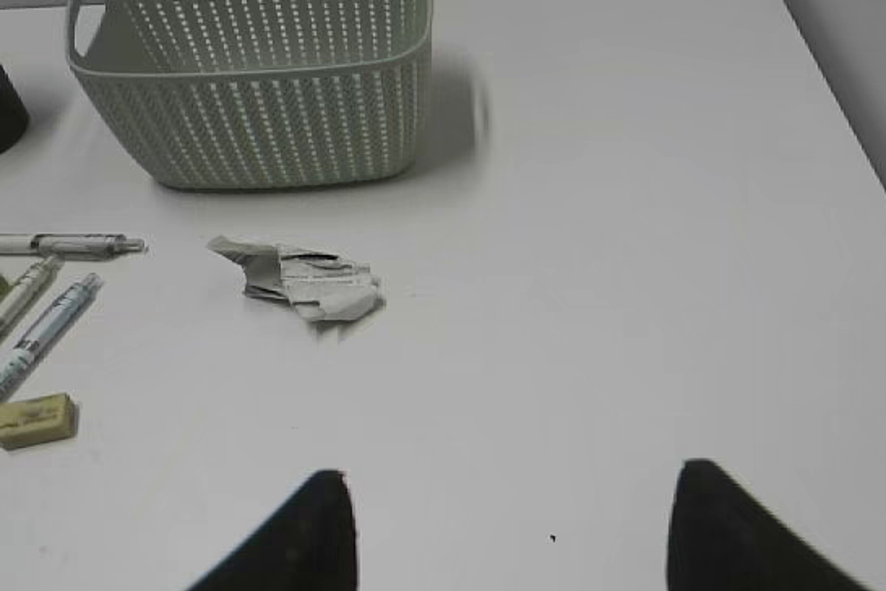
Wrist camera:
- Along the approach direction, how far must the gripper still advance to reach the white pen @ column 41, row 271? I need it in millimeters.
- 343mm
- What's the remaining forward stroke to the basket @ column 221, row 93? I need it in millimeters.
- 364mm
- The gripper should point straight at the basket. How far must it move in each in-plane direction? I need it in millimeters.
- left: 153mm; up: 23mm
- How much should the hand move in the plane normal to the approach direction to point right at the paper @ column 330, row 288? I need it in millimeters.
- left: 96mm; down: 73mm
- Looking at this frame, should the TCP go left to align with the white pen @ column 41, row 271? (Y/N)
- Y
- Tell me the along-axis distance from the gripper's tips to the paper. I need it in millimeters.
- 318mm
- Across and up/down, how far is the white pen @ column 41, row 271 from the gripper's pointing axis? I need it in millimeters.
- left: 262mm; down: 71mm
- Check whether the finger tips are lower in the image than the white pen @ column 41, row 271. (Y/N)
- Y
